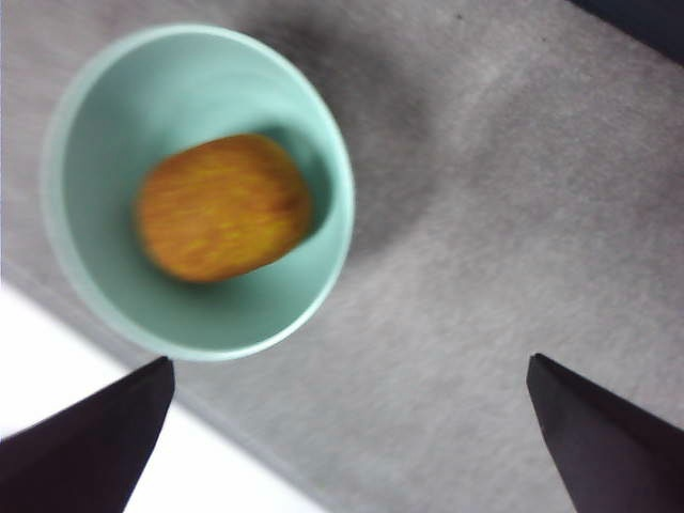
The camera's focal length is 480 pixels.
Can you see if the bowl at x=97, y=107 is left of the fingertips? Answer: Yes
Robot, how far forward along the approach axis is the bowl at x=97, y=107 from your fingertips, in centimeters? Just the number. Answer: 9.2
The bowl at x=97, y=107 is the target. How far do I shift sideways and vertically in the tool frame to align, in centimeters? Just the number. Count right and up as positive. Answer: [-9.9, 5.8]
